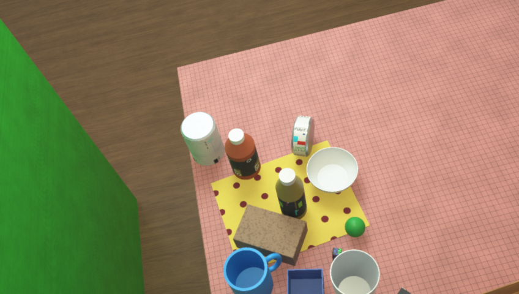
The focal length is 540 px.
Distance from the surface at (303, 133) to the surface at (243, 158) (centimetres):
13.3 cm
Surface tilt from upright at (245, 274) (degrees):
89 deg
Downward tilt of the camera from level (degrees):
57 deg
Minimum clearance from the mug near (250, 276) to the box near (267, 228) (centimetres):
0.5 cm
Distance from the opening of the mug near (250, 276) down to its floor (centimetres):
9.0 cm
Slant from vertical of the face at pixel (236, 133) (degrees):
90 deg
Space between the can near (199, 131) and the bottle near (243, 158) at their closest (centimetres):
3.0 cm
